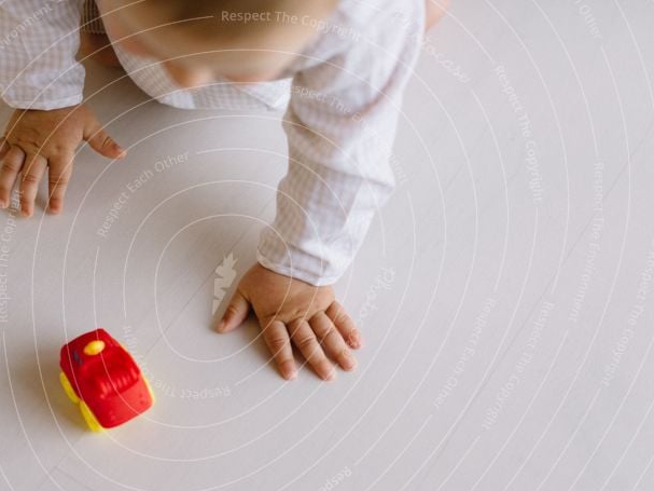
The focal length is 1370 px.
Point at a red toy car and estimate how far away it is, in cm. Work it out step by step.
Location: (103, 380)
Edges: (74, 338), (129, 419)
Span in pixels = √((129 − 74)² + (419 − 338)²) = 98 px
Physical span ≈ 7.8 cm
Distance = focal length × physical span ÷ span in pixels = 1370 × 7.8 ÷ 98 = 109.0 cm
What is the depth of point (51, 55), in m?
1.198
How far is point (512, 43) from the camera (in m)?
1.320
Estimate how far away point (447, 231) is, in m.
1.221
